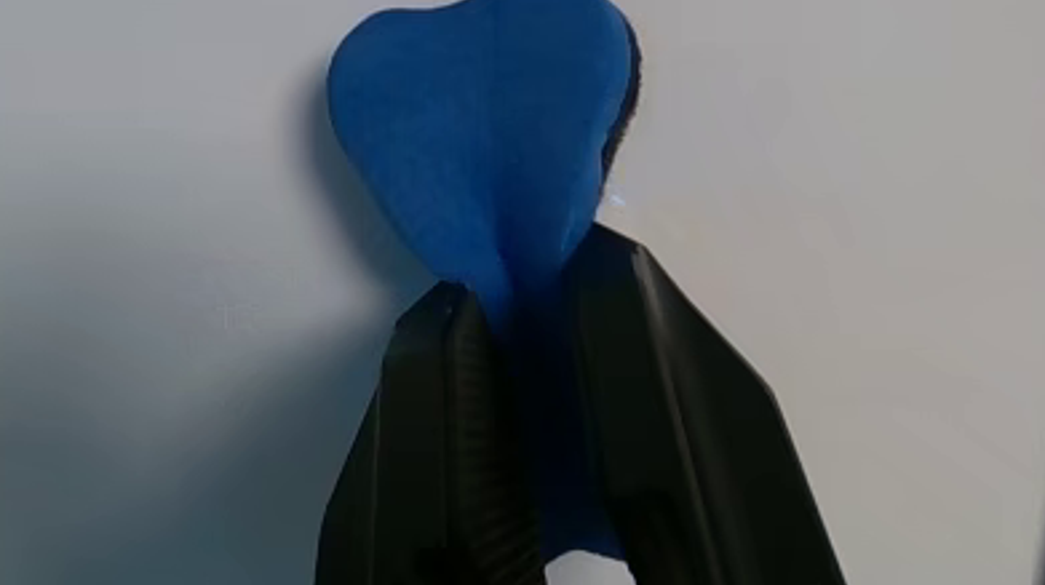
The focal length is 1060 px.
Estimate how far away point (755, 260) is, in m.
0.15
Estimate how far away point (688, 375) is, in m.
0.10
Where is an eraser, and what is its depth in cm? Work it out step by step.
Position in the image: (479, 110)
Edges: (378, 207), (634, 42)
Apparent size = sqrt((634 - 378)^2 + (207 - 42)^2) = 305 px
Real size ≈ 3.8 cm
Depth = focal length * real size / apparent size = 1060 * 3.8 / 305 = 13.2 cm
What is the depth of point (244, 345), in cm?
15.3
